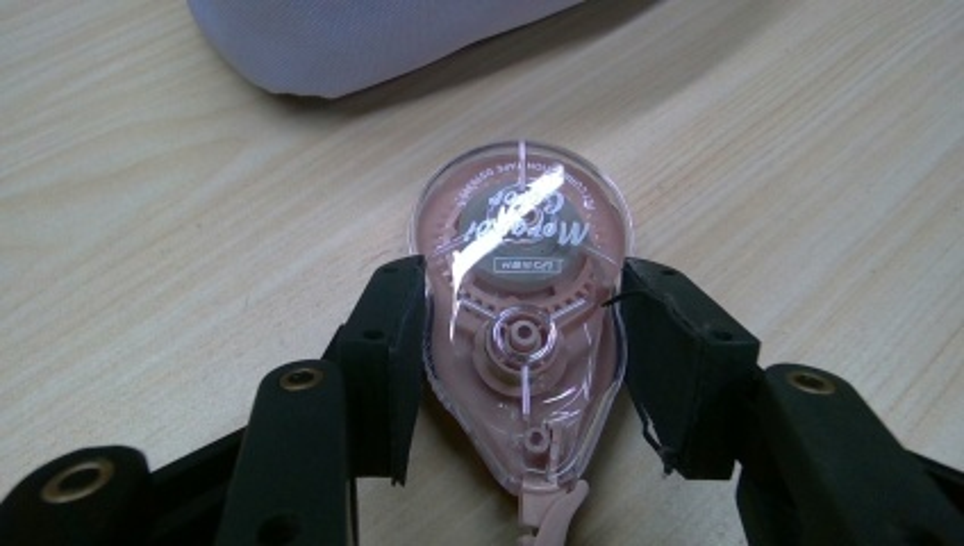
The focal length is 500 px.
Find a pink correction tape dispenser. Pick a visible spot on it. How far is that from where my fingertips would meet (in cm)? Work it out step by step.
Where the fingertips would meet: at (524, 306), depth ≈ 11.4 cm
Pink correction tape dispenser: at (519, 221), depth ≈ 10.4 cm
Forward = object depth - fingertip depth = 10.4 - 11.4 = -1.0 cm
Right of the fingertips ≈ -0.2 cm
Down from the fingertips ≈ -1.8 cm
Total distance = √(forward² + right² + down²) = √((-1.0)² + (-0.2)² + (-1.8)²) = 2.1 cm
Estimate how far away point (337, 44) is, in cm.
12.3
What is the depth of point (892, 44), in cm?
16.7
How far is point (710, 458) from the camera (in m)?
0.07
